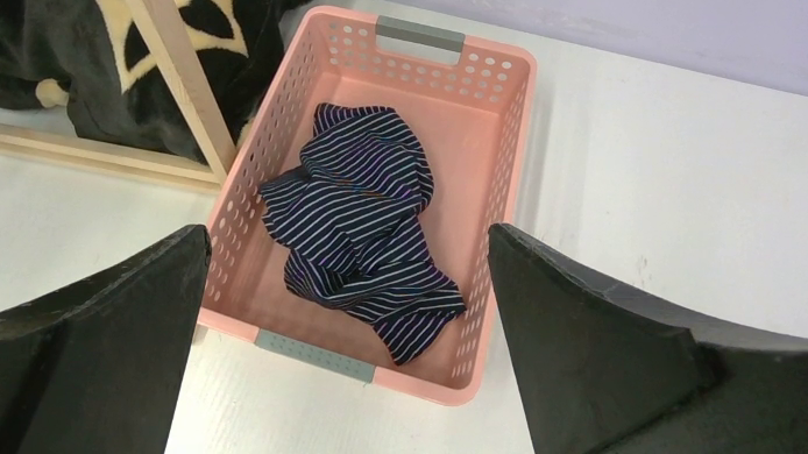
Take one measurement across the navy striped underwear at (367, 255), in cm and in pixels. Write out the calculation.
Physical size ≈ 24.0 cm
Endpoints: (317, 108), (403, 362)
Size in pixels = √((403 - 317)² + (362 - 108)²) = 268 px
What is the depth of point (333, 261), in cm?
36.4
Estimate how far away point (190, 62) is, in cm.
30.2
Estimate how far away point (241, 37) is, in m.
0.417
